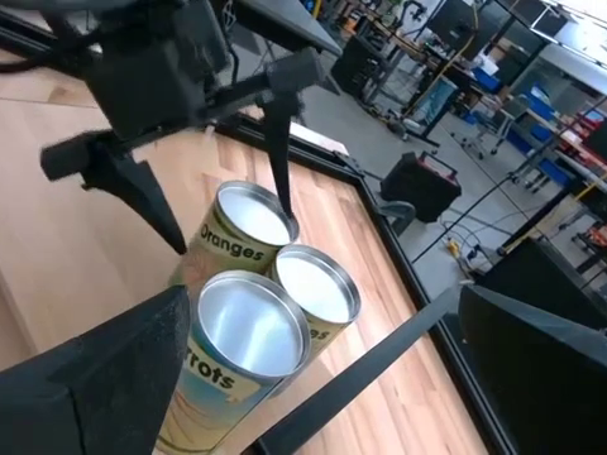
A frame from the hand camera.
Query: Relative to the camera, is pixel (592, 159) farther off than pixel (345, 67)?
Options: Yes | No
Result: No
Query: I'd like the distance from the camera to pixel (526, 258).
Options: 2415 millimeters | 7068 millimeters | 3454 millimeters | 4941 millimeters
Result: 2415 millimeters
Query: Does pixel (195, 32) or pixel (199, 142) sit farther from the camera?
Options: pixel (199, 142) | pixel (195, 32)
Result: pixel (199, 142)
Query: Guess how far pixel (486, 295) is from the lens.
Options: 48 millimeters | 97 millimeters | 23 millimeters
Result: 97 millimeters
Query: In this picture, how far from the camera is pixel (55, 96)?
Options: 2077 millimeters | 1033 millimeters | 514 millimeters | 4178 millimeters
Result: 514 millimeters
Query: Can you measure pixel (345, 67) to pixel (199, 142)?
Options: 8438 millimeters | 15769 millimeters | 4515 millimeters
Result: 4515 millimeters
